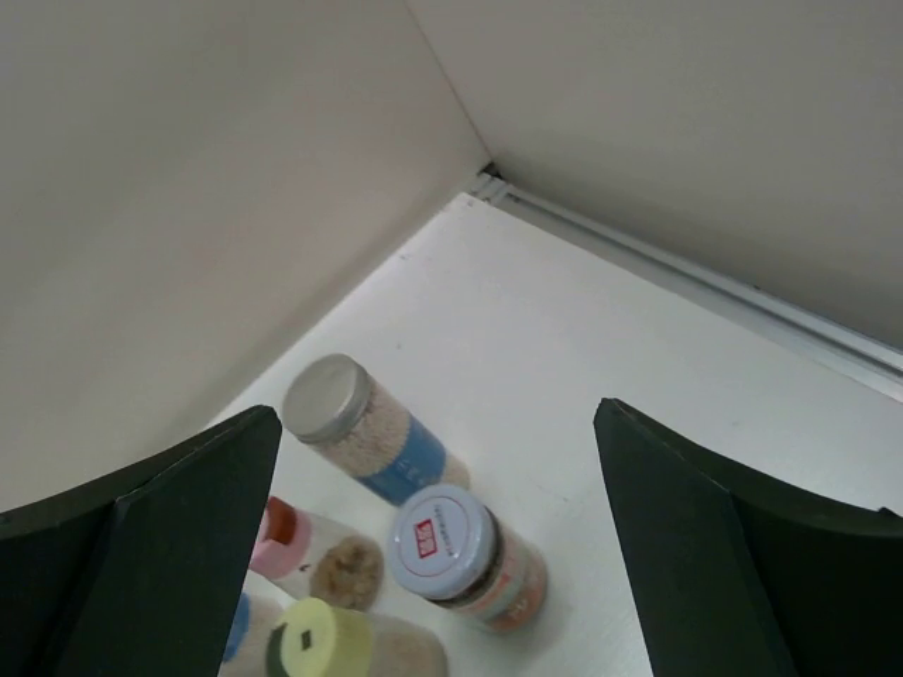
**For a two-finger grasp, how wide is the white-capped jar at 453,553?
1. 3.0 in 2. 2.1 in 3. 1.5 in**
2

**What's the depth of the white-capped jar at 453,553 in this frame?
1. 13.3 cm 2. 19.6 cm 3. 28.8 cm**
3

